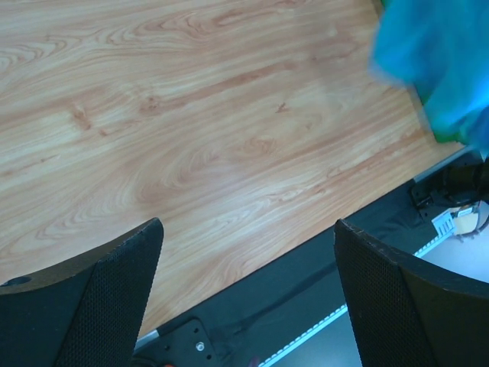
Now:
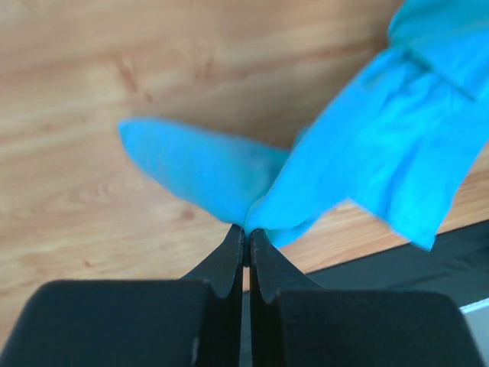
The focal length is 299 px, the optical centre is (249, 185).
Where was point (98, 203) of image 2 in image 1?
[66, 235]
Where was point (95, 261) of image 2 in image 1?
hidden
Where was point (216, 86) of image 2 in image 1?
[160, 115]
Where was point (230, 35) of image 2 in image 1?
[164, 75]
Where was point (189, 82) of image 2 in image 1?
[137, 115]
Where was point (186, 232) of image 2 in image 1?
hidden
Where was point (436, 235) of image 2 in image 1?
[366, 206]
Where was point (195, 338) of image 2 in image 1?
on the gripper
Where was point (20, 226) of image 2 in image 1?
out of view
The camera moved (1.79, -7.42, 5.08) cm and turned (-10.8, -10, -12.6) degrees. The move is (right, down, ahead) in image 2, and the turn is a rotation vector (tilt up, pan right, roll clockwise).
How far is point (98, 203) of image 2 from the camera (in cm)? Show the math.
Match in image 1: (66, 235)
Lens distortion: small
With the camera's turn undone = (66, 235) rotated by (10.8, 10, 12.6) degrees = (132, 145)
Disparity in y = 145 - 203 = -58 px
Pixels from centre = 145 - 185 = -40 px
Depth = (focal length * move down - pixels from centre * move ahead) / disparity = (299 * (-7.42) - (-40) * 5.08) / (-58) = (-2218.58 - (-203.2)) / (-58) = -2015.38 / (-58) = 34.7 cm
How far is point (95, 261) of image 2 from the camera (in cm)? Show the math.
Match in image 1: hidden, so can't triangulate
Estimated depth: about 35.2 cm
